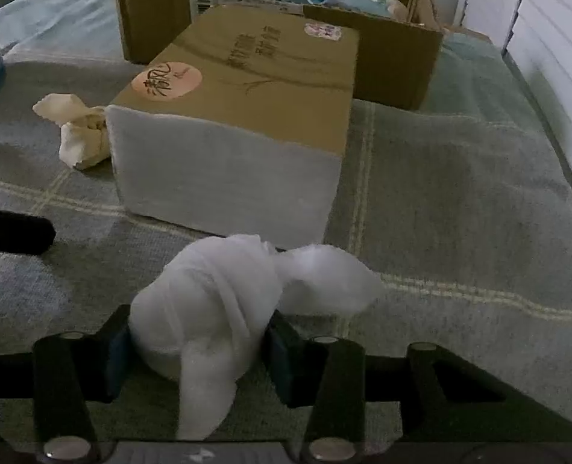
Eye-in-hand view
measured depth of the brown tissue pack at pixel 246,91 (meters) = 0.18
farther of the checked bed cover at pixel 457,193 and the spot at pixel 512,374 = checked bed cover at pixel 457,193
straight-line distance the brown tissue pack at pixel 246,91 to the open cardboard box at pixel 156,12 (meters) = 0.15
depth reading for the open cardboard box at pixel 156,12 (meters) = 0.27
